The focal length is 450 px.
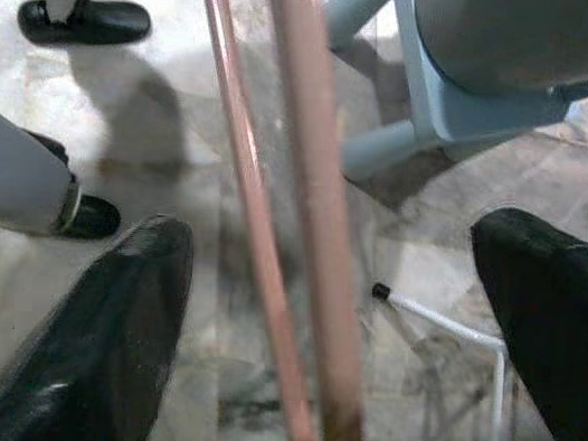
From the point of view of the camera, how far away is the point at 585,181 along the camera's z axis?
1.037 meters

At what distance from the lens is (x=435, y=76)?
591mm

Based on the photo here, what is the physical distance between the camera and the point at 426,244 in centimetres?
90.5

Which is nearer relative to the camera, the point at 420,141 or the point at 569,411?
the point at 569,411

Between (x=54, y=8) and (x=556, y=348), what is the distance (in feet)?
2.309

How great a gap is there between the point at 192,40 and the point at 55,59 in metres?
0.210

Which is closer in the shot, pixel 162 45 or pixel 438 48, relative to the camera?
pixel 438 48

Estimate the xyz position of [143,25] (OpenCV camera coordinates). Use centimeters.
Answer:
(-23.7, -30.7, 70.3)

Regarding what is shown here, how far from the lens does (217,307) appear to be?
770mm

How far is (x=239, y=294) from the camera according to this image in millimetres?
782

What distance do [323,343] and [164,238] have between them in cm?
3.5

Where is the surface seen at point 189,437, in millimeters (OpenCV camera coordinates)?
(-171, 353, 763)

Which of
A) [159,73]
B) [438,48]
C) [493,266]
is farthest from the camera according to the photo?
[159,73]

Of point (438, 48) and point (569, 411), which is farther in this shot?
point (438, 48)

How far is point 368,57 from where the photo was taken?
33.97 inches

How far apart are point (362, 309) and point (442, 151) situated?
13.97 inches

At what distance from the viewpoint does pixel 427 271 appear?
906 mm

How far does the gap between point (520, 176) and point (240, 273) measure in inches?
25.32

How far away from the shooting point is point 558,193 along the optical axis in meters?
1.011

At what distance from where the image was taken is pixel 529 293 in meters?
0.081

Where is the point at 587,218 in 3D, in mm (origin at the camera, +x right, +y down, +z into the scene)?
(678, -4, 1037)

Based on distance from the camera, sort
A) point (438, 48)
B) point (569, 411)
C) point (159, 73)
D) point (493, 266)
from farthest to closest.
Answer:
point (159, 73) → point (438, 48) → point (493, 266) → point (569, 411)

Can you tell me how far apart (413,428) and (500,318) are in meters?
0.913
